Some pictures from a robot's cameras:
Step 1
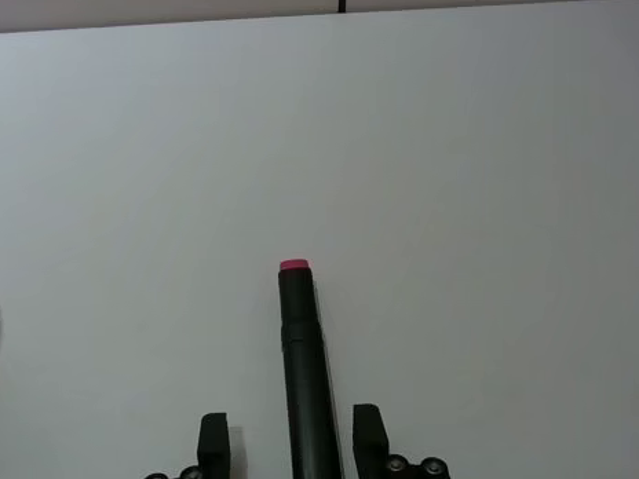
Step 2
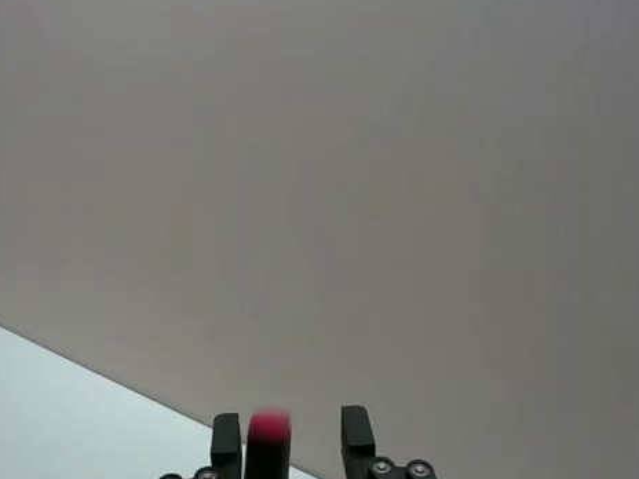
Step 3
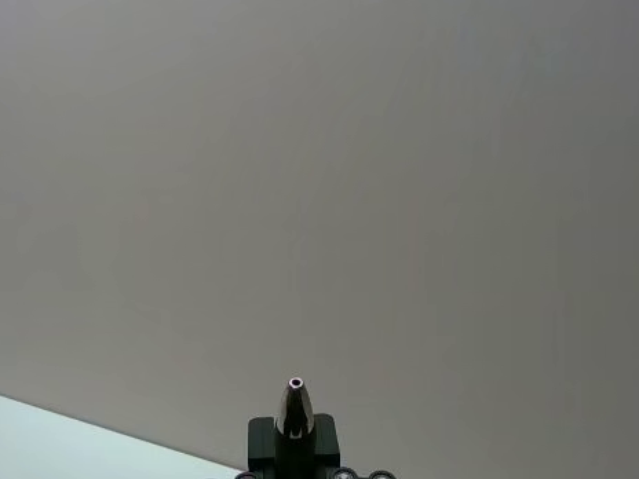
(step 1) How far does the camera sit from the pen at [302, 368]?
roughly 19.5 cm

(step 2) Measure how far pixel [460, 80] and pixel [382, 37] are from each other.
roughly 5.9 cm

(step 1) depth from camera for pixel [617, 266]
roughly 25.7 cm

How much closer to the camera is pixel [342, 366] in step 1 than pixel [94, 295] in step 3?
31.2 cm

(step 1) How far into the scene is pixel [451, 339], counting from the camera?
roughly 23.1 cm

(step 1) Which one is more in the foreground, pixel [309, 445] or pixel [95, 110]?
pixel [309, 445]

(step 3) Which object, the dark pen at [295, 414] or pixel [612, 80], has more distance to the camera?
pixel [612, 80]

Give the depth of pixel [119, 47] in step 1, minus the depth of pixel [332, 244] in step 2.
-6.7 cm

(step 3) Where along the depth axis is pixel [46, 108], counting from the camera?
roughly 49.8 cm

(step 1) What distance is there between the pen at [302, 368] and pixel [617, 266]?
roughly 15.9 cm

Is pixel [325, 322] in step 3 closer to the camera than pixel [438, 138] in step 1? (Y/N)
N

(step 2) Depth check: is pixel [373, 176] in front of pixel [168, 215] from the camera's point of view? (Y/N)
Y

